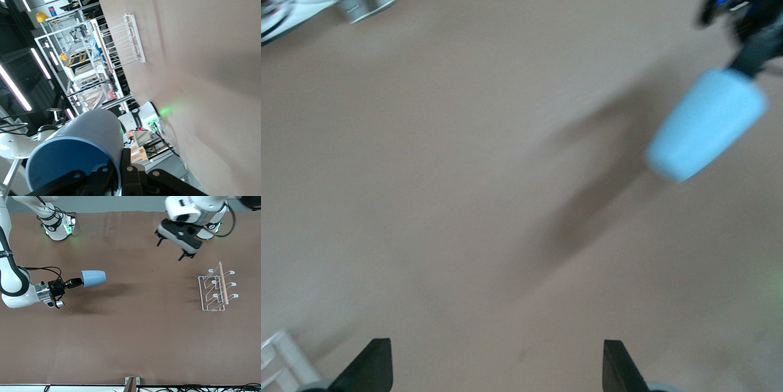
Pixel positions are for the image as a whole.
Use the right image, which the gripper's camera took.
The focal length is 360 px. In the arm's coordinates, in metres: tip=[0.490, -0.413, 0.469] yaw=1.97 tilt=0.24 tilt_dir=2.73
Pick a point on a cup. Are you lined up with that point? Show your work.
Cup: pixel (706, 125)
Where the gripper would land: (468, 281)
Gap right in the image ≈ 0.268 m
Gap up in the image ≈ 0.192 m
Image right, in the arm's axes = (cos(yaw), sin(yaw)) = (cos(1.97), sin(1.97)) = (-0.389, 0.921)
Image up, in the arm's axes = (-sin(yaw), cos(yaw)) = (-0.921, -0.389)
Move = gap right · image right + gap up · image up = 0.268 · (-0.389, 0.921) + 0.192 · (-0.921, -0.389) = (-0.281, 0.172) m
Goal = tip + move = (0.490, -0.413) + (-0.281, 0.172) = (0.209, -0.241) m
Distance to move = √((-0.281)² + 0.172²) = 0.329 m
Lined up (within 0.02 m)? 0.329 ≥ 0.02, so no
